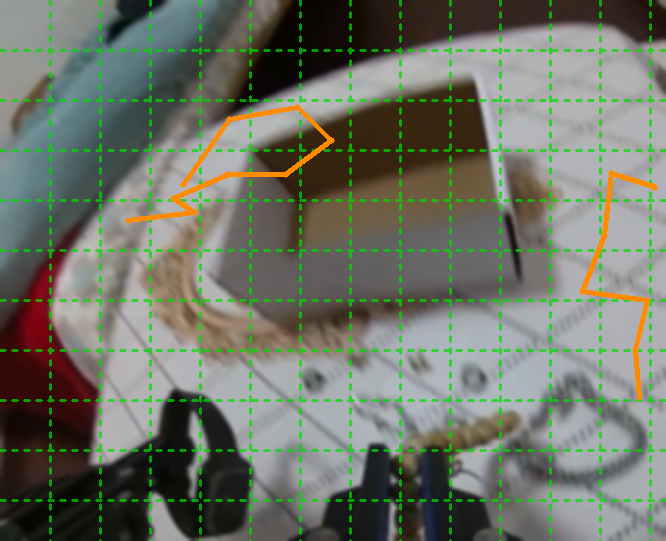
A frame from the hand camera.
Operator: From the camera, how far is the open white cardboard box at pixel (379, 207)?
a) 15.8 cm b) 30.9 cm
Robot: b
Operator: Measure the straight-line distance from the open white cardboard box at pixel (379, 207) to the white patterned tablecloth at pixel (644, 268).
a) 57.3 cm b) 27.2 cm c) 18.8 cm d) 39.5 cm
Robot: c
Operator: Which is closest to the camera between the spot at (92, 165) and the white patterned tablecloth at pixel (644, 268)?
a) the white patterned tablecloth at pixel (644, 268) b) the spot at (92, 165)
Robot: a
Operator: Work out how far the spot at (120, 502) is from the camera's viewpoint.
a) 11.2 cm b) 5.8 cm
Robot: a
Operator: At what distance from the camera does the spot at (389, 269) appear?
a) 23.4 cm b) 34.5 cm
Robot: a
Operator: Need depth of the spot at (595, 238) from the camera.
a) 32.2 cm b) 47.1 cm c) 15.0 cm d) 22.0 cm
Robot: d
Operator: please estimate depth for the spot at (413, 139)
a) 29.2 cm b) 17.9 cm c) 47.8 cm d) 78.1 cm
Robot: a
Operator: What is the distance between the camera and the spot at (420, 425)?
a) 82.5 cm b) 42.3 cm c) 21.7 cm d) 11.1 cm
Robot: c
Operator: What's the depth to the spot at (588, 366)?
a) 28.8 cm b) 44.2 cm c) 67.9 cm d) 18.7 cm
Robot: d
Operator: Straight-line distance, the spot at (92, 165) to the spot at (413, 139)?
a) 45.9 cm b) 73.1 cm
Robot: a
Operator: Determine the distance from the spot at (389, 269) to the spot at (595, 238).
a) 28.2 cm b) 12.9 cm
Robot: b
